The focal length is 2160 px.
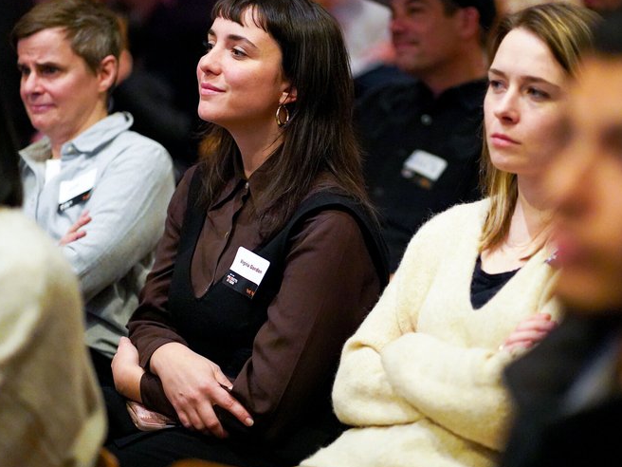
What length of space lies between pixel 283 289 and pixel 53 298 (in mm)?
1496

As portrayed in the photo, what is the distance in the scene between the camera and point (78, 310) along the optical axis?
3.03 meters

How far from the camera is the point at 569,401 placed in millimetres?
2262

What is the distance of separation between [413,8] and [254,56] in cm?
240

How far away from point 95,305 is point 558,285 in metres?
3.51

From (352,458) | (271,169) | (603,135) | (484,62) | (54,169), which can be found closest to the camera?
(603,135)

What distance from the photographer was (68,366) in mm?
3000

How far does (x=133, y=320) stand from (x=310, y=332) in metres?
0.81

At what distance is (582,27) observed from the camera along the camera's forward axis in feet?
13.7

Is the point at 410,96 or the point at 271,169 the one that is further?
the point at 410,96

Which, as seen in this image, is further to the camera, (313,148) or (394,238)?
(394,238)

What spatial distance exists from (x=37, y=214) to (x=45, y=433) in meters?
2.84

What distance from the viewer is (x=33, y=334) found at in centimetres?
291

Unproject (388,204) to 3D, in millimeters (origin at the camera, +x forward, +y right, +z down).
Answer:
(6859, 246, -92)

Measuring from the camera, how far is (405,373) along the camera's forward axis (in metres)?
3.70

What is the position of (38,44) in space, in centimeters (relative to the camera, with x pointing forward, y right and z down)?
(589, -74, -52)

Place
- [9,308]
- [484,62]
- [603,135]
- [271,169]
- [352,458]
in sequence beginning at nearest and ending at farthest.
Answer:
[603,135], [9,308], [352,458], [271,169], [484,62]

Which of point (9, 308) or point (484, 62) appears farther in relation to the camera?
point (484, 62)

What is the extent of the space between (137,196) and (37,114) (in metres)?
0.52

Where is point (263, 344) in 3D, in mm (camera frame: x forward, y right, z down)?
(4353, -96, 223)

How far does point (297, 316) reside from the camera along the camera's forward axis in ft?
14.2

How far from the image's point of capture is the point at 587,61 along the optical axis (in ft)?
7.23

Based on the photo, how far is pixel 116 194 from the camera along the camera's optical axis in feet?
18.0
